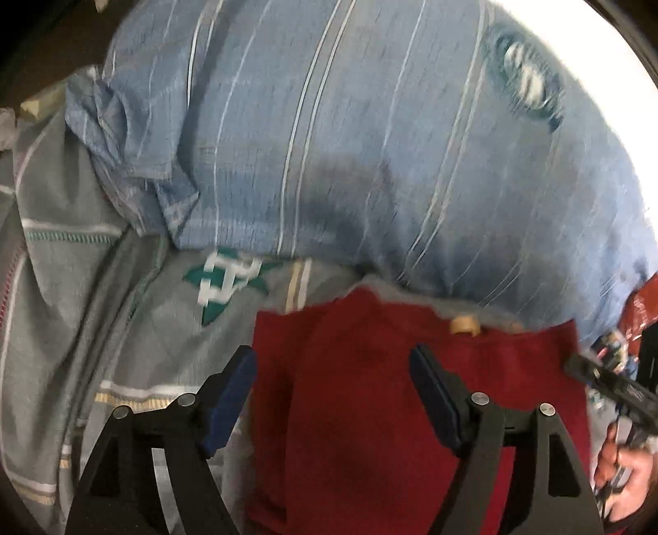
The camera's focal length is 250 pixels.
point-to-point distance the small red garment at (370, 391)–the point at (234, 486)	106 millimeters
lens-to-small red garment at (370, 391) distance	150 millimeters
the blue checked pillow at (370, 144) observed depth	206 millimeters
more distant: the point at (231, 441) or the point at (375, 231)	the point at (375, 231)
